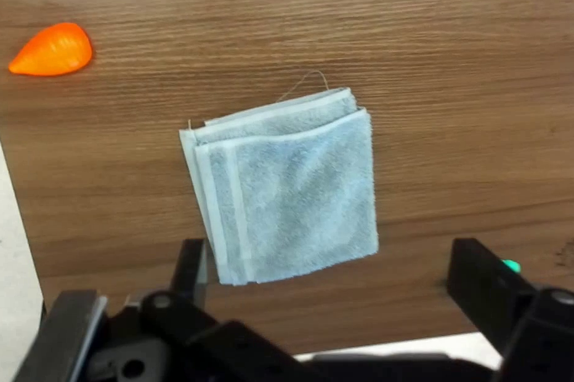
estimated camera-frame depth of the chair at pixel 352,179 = no chair in this image
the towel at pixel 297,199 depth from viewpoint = 46.0 cm
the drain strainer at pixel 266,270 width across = drain strainer not found
